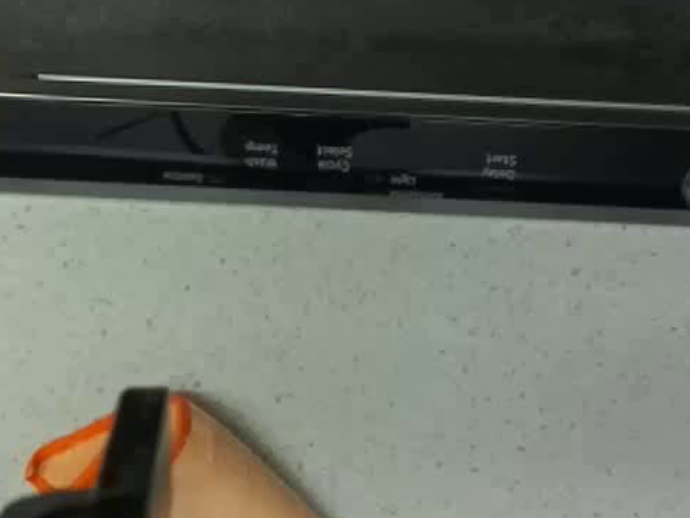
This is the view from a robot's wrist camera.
Operator: how far the spot at (72, 461) from the spot at (431, 339)
A) 14 cm B) 3 cm C) 7 cm
Robot: A)
Operator: Please report the distance between the lens and the spot at (72, 461).
A) 16 cm B) 25 cm C) 39 cm D) 10 cm
Robot: C)
Operator: distance the spot at (425, 342) and the spot at (339, 497)
A) 7 cm B) 4 cm
Robot: A)
Operator: What is the depth value of the spot at (22, 210)?
A) 37 cm B) 18 cm
Robot: A)
Operator: Give me the depth of the spot at (431, 339).
A) 6 cm B) 39 cm C) 11 cm D) 21 cm
Robot: B)
Operator: Find the real distance, not the image one, between the spot at (553, 402) and the spot at (373, 299).
A) 13 cm B) 5 cm C) 8 cm
Robot: C)
Operator: what is distance of the spot at (373, 299) to the camera
A) 39 cm B) 75 cm
Robot: A)
Operator: What is the distance between the camera and the spot at (553, 402)?
A) 40 cm B) 9 cm C) 19 cm
Robot: A)
